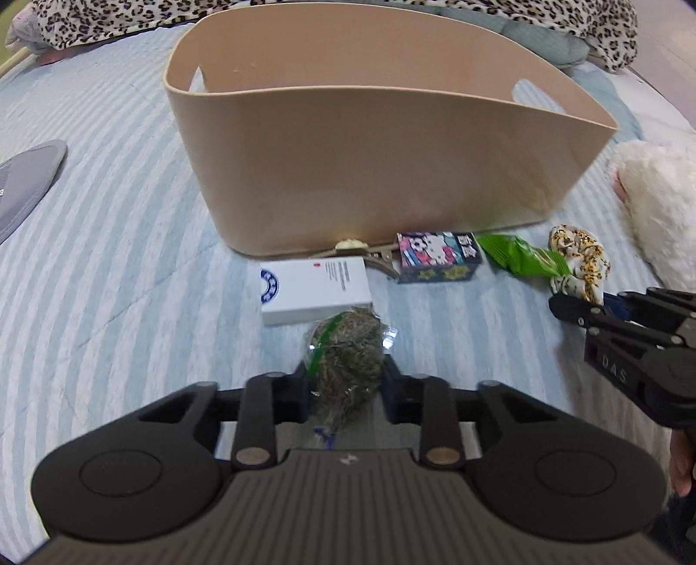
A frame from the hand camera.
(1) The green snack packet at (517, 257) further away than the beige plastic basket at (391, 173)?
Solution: yep
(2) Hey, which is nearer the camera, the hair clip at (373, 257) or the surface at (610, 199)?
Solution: the hair clip at (373, 257)
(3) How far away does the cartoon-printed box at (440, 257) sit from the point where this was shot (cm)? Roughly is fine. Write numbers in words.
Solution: eighteen centimetres
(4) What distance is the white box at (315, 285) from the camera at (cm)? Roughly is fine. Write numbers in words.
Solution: seventeen centimetres
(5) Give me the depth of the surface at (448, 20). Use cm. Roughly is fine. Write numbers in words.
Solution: twenty-three centimetres
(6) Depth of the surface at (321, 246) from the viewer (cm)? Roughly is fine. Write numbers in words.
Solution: nineteen centimetres
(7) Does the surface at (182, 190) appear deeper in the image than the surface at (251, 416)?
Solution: yep
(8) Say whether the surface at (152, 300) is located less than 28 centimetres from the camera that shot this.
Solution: yep
